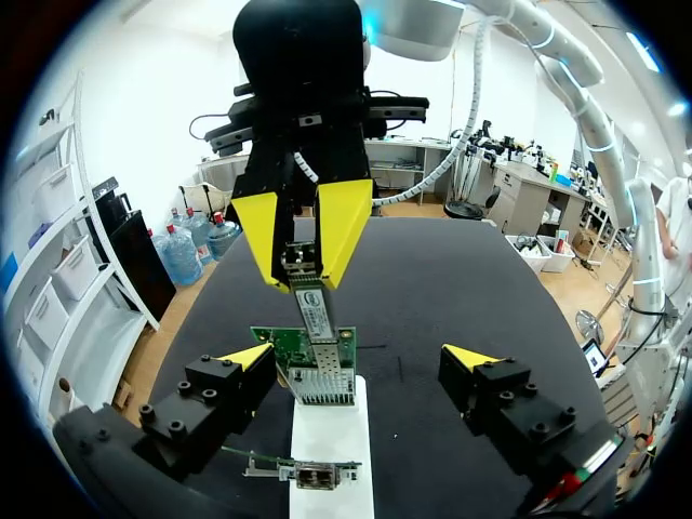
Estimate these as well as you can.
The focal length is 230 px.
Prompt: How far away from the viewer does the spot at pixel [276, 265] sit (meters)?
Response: 0.081 m.

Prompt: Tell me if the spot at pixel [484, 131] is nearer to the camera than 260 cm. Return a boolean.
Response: True

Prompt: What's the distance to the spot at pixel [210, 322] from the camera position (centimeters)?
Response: 30.1 cm.

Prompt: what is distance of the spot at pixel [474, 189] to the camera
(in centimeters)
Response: 202.9 cm.

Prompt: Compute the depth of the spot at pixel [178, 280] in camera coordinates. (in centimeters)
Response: 138.8 cm.

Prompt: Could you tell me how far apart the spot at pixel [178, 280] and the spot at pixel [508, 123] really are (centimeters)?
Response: 402.0 cm.

